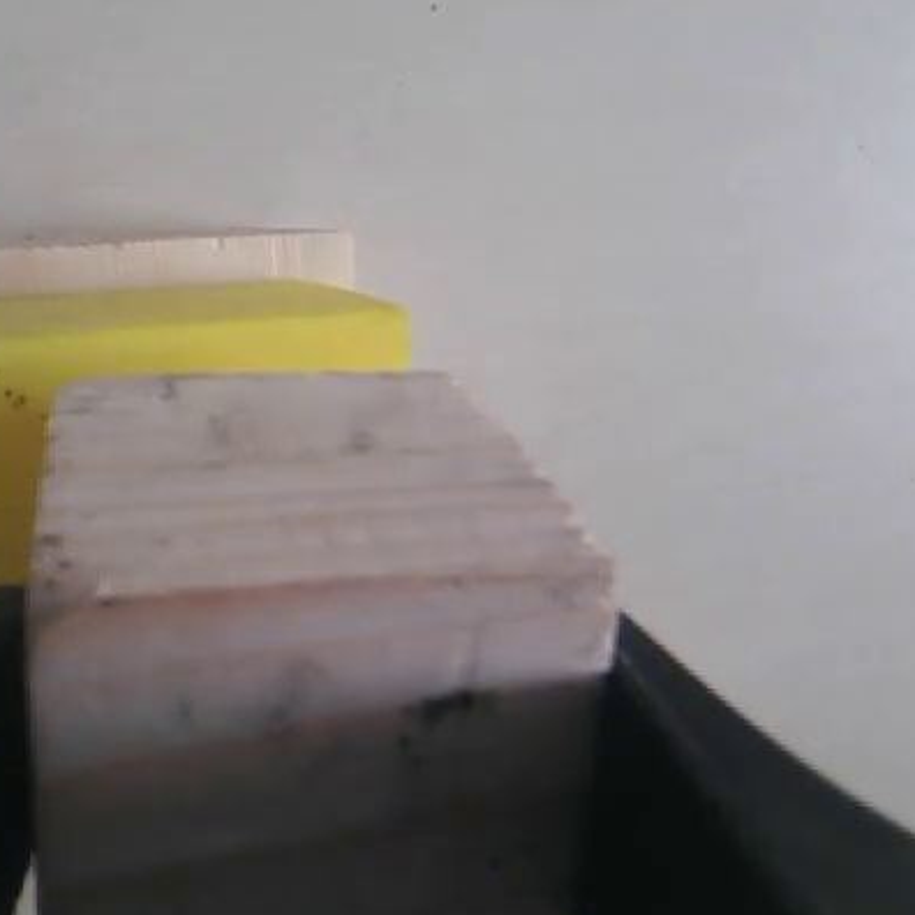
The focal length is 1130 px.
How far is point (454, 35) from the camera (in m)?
0.302
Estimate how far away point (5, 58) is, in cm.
27.4
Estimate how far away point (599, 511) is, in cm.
33.0
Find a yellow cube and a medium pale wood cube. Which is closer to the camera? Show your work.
Yellow cube: pixel (35, 343), depth ≈ 14.8 cm
Medium pale wood cube: pixel (324, 613), depth ≈ 9.0 cm
Compare the depths: 9.0 < 14.8
Answer: medium pale wood cube
